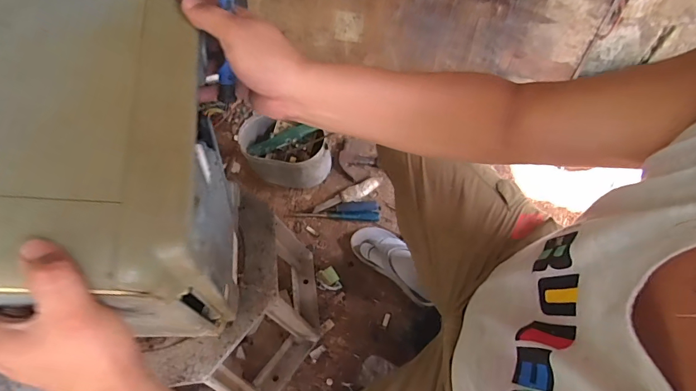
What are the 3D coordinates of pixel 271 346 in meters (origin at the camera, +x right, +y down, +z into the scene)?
(-0.183, 0.362, 0.948)

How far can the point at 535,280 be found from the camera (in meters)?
0.34

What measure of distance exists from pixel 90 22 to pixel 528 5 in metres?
0.97

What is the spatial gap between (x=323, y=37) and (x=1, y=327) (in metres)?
1.06

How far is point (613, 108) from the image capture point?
283 mm

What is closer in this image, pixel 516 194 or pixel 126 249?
pixel 126 249

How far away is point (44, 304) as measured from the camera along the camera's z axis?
214 millimetres

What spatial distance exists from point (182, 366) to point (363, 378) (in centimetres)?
43.8

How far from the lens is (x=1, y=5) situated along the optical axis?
29.9cm

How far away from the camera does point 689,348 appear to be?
7.46 inches

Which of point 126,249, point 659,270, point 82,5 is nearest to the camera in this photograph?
point 659,270

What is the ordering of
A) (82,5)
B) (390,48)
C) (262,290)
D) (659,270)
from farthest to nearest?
(390,48)
(262,290)
(82,5)
(659,270)

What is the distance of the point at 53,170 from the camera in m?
0.26

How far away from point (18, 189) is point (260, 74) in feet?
0.59

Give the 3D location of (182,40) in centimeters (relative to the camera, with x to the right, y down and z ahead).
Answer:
(-13.6, -12.7, 32.4)

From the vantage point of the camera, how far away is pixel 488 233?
1.867 feet

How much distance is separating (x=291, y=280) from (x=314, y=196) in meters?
0.25

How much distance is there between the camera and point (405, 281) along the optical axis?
943mm

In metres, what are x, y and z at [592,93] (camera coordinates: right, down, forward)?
(0.186, -0.077, 0.300)

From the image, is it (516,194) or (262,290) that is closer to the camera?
(516,194)

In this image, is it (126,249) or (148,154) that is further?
(148,154)

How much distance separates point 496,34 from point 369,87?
2.704 ft

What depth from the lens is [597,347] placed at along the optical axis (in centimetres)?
25.4
